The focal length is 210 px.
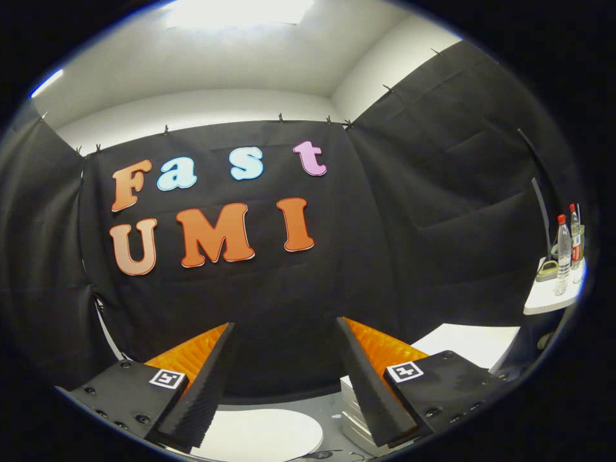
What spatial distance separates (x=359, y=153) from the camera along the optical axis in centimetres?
149.9

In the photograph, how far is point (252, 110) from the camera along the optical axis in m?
1.77

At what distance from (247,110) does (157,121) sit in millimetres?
916

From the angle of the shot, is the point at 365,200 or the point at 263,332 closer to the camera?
the point at 263,332

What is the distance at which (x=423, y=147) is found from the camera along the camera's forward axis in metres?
1.11

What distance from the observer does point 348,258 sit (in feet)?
4.01

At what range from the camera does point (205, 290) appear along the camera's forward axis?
0.95 m

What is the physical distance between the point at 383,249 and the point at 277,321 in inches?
32.53

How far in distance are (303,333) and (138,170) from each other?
4.985 feet

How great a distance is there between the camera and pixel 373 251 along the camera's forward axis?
128.6 centimetres

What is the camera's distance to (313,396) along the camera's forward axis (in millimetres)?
974

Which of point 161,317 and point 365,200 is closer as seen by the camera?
point 161,317

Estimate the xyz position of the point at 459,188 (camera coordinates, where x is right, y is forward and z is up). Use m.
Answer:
(0.898, 0.976, 0.289)

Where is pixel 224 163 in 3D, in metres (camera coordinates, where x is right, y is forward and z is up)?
(-0.488, 1.137, 0.470)

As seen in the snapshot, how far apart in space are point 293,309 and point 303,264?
29.3 centimetres

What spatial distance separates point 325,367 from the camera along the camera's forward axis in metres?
1.04

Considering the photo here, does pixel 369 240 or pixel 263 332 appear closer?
pixel 263 332

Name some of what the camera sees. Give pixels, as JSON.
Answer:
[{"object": "bright ceiling light", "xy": [237, 11]}, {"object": "small square black-and-white marker", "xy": [167, 378]}, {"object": "toilet lid", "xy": [258, 433]}, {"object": "pale flat panel", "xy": [471, 343]}]
